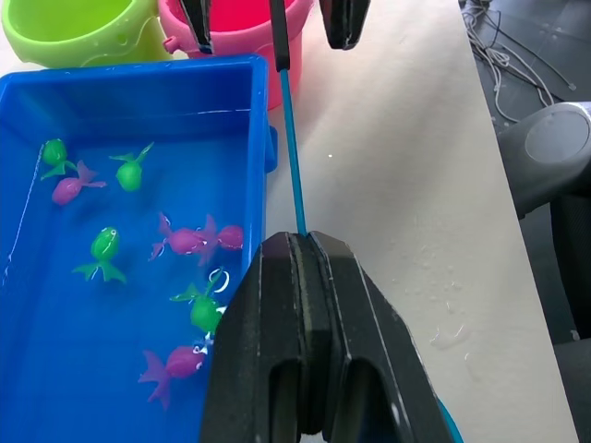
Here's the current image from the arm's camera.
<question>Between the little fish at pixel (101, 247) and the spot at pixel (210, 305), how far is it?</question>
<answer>8.8 centimeters</answer>
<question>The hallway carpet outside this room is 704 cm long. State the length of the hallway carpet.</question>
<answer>The hallway carpet is 704 cm long.</answer>
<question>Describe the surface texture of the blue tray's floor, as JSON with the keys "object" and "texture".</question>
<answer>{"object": "blue tray", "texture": "smooth and plain"}</answer>
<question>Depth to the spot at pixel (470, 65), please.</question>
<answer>31.9 centimeters</answer>
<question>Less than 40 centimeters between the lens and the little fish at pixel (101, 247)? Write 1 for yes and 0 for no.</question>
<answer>1</answer>
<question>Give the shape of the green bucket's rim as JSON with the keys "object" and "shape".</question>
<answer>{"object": "green bucket rim", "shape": "round"}</answer>
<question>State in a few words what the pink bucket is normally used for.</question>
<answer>holding or carrying things</answer>
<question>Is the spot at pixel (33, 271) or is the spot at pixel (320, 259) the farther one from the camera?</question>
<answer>the spot at pixel (33, 271)</answer>
